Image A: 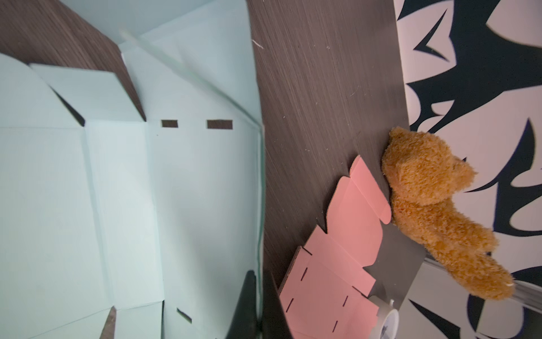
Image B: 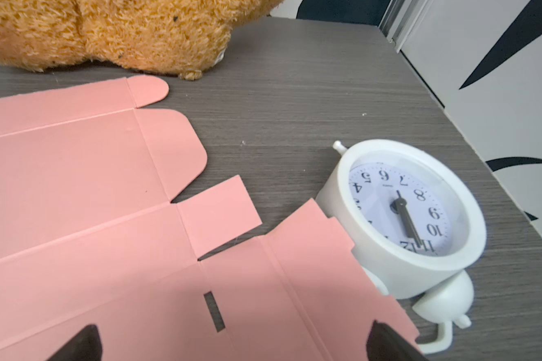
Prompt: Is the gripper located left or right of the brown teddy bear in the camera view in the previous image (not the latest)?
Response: left

